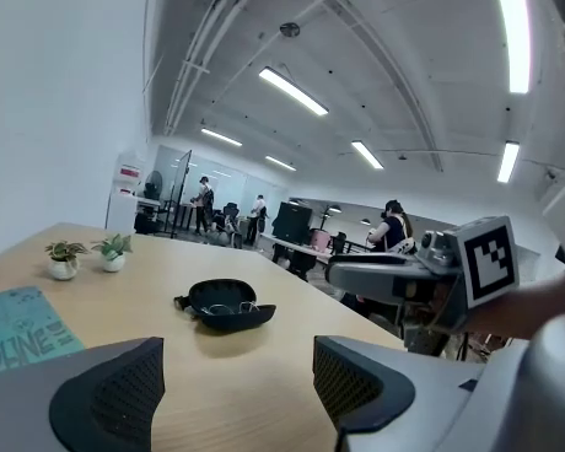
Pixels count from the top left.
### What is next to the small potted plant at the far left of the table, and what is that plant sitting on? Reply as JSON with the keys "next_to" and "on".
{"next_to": "another small potted plant", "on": "the table"}

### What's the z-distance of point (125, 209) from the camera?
Roughly 1.53m.

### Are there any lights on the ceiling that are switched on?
Yes, several long ceiling lights are on.

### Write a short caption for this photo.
Gripper facing an open black case on a table

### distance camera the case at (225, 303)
0.36m, roughly.

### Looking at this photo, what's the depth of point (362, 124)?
Approximately 3.91m.

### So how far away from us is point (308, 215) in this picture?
Estimated at 2.39m.

